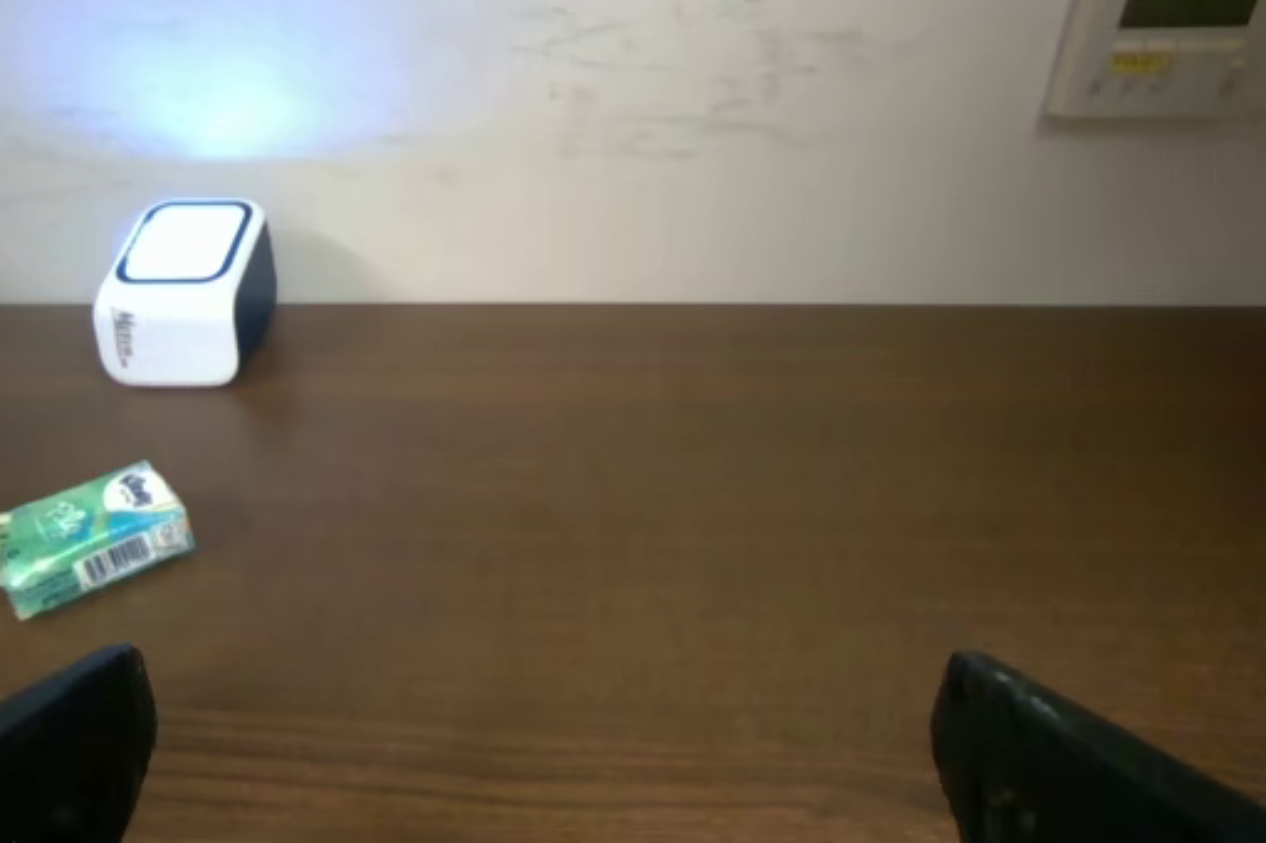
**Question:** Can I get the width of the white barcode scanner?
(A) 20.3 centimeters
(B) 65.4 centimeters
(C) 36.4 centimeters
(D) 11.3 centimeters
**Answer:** (D)

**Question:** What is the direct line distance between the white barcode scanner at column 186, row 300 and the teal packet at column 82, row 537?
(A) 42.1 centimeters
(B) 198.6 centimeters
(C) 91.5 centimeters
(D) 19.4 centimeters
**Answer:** (D)

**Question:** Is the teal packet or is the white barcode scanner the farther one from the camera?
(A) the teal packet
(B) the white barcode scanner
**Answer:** (B)

